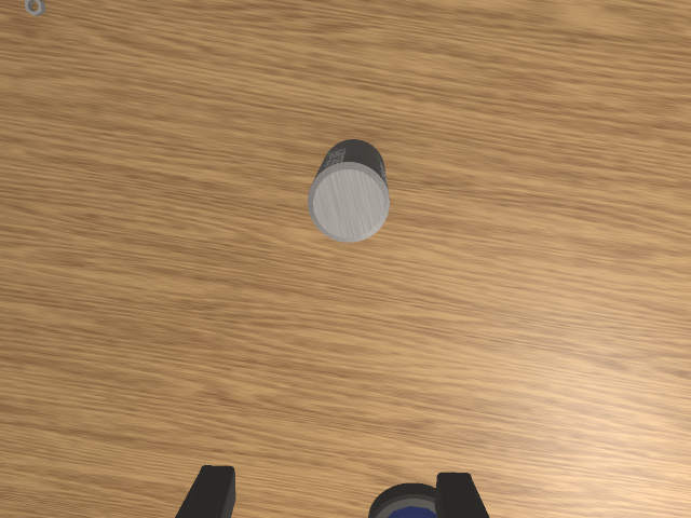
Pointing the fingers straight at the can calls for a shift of 4 mm to the right and 12 mm up.
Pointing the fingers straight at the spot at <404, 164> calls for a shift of 50 mm to the right and 9 mm up.
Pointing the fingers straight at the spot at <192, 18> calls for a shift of 121 mm to the left and 124 mm up.
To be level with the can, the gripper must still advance 268 mm.
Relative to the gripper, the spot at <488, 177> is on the right.
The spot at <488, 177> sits 515 mm from the camera.
